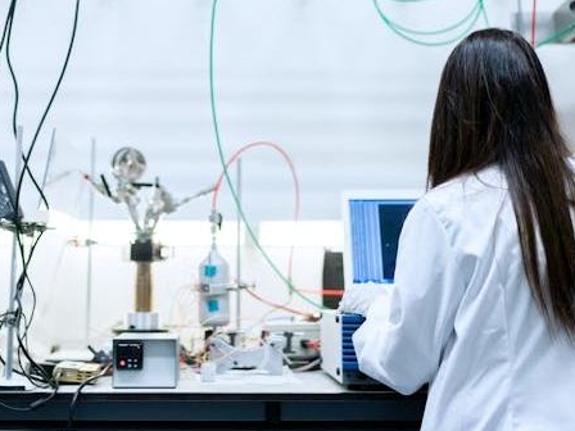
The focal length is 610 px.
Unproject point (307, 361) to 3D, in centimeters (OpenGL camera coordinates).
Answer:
(5, -38, -159)

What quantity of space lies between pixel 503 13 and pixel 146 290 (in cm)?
170

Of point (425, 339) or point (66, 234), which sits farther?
point (66, 234)

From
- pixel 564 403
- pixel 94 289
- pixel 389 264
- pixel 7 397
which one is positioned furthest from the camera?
pixel 94 289

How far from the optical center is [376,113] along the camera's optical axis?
2244 mm

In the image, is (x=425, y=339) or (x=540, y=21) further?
(x=540, y=21)

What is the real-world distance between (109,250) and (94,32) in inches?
32.1

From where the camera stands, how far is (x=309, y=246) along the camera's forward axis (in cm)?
212

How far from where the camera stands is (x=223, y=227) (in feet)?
6.85

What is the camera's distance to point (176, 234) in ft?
6.68

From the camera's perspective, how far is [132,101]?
217cm

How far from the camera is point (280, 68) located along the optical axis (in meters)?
2.23

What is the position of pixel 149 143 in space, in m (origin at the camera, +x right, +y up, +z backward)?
(-0.50, 0.26, -2.15)

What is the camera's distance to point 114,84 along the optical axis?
217 centimetres

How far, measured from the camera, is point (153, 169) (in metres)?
2.13

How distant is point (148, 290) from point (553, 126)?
1036 mm

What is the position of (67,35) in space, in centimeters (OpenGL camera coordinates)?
(-81, 66, -218)

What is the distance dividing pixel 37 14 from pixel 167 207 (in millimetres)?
1091

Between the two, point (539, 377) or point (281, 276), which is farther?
point (281, 276)

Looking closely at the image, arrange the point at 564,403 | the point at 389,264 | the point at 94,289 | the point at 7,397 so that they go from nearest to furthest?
the point at 564,403 → the point at 7,397 → the point at 389,264 → the point at 94,289

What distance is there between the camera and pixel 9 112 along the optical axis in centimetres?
211

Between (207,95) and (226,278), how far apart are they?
86cm

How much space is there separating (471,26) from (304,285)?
1163 mm
